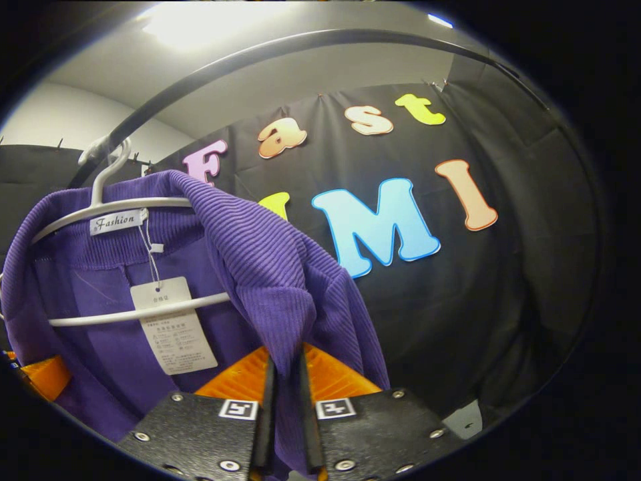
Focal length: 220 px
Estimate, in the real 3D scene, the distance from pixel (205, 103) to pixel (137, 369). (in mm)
~2612 mm

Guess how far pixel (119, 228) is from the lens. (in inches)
~4.2 in

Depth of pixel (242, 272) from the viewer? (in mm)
~123 mm

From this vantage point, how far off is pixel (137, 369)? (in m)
~0.092 m

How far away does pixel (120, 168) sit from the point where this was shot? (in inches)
~4.5 in

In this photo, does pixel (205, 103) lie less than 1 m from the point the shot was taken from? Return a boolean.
false

